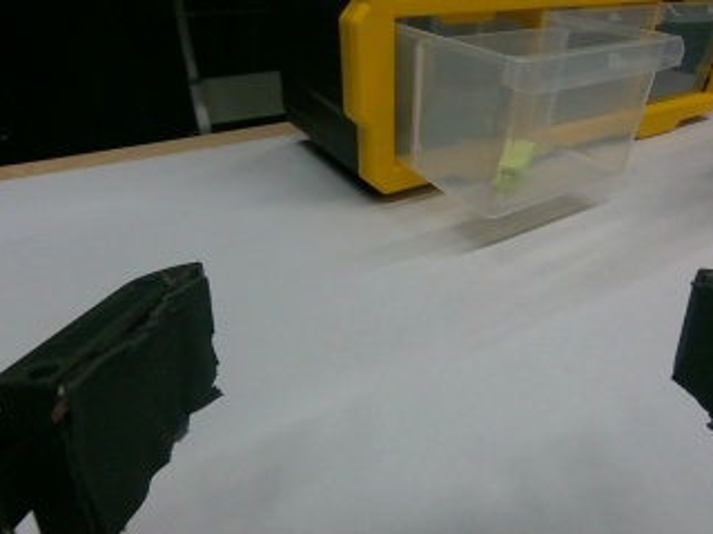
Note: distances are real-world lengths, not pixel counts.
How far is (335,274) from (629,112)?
0.614 ft

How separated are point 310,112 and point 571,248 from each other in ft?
0.666

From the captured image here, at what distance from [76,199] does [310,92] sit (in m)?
0.170

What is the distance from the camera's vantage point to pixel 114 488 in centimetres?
6.6

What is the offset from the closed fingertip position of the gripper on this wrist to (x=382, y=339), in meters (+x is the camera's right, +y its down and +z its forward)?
(-0.008, 0.023, 0.095)

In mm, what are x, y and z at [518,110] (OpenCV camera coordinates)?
(74, -71, 214)

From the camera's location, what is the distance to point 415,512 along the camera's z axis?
0.144 meters

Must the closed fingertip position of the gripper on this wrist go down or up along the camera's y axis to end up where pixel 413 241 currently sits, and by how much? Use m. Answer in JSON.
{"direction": "up", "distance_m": 0.022}

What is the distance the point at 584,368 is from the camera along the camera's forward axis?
18.7 cm

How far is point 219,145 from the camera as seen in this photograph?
0.446 metres

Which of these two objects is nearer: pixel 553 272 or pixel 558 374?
pixel 558 374

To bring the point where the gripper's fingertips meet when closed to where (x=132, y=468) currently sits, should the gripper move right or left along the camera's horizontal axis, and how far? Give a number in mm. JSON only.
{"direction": "left", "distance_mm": 51}

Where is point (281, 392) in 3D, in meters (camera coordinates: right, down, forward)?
(-0.028, 0.048, 0.186)

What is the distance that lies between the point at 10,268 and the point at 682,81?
0.530 meters

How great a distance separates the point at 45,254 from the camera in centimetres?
27.7

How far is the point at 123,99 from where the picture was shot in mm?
1560

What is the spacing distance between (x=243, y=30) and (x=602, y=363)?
5.382 feet

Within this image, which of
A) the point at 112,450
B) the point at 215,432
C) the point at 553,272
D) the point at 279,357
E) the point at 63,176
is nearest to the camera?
the point at 112,450

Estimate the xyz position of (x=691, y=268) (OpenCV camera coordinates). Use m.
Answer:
(0.178, 0.001, 0.241)

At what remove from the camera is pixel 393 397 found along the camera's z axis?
18.1 cm

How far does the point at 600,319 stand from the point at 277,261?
163 millimetres

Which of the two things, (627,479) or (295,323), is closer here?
(627,479)

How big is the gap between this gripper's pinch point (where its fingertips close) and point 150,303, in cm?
6.2

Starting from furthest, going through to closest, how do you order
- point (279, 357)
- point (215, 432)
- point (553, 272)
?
point (553, 272) → point (279, 357) → point (215, 432)

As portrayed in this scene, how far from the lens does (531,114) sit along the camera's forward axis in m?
0.221

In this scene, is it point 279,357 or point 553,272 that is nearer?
point 279,357

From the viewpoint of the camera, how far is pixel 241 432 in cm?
17.2
